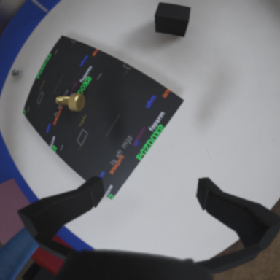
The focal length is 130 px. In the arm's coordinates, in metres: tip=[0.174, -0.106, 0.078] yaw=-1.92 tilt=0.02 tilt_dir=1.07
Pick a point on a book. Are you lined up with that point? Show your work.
Book: at (106, 114)
Spot straight below the gripper: (153, 164)
Error right in the image ≈ -0.056 m
Error up in the image ≈ 0.070 m
Image right, in the arm's axes = (cos(yaw), sin(yaw)) = (cos(-1.92), sin(-1.92)) = (-0.342, -0.940)
Image up, in the arm's axes = (-sin(yaw), cos(yaw)) = (0.940, -0.342)
Move = error right × image right + error up × image up = -0.056 × (-0.342, -0.940) + 0.070 × (0.940, -0.342) = (0.085, 0.029) m
New position = tip + move = (0.174, -0.106) + (0.085, 0.029) = (0.259, -0.077) m
Distance to move = √(0.085² + 0.029²) = 0.090 m
Lined up (within 0.02 m)? 0.090 ≥ 0.02, so no
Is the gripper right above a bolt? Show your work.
Bolt: at (73, 101)
Spot straight below the gripper: (153, 164)
Error right in the image ≈ -0.090 m
Error up in the image ≈ 0.086 m
Image right, in the arm's axes = (cos(yaw), sin(yaw)) = (cos(-1.92), sin(-1.92)) = (-0.342, -0.940)
Image up, in the arm's axes = (-sin(yaw), cos(yaw)) = (0.940, -0.342)
Move = error right × image right + error up × image up = -0.090 × (-0.342, -0.940) + 0.086 × (0.940, -0.342) = (0.112, 0.055) m
New position = tip + move = (0.174, -0.106) + (0.112, 0.055) = (0.286, -0.051) m
Distance to move = √(0.112² + 0.055²) = 0.125 m
Lined up (within 0.02 m)? 0.125 ≥ 0.02, so no
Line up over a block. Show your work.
Block: at (172, 19)
Spot straight below the gripper: (153, 164)
Error right in the image ≈ 0.030 m
Error up in the image ≈ 0.196 m
Image right, in the arm's axes = (cos(yaw), sin(yaw)) = (cos(-1.92), sin(-1.92)) = (-0.342, -0.940)
Image up, in the arm's axes = (-sin(yaw), cos(yaw)) = (0.940, -0.342)
Move = error right × image right + error up × image up = 0.030 × (-0.342, -0.940) + 0.196 × (0.940, -0.342) = (0.174, -0.095) m
New position = tip + move = (0.174, -0.106) + (0.174, -0.095) = (0.348, -0.201) m
Distance to move = √(0.174² + (-0.095)²) = 0.198 m
Lined up before moving (within 0.02 m)? 0.198 ≥ 0.02, so no
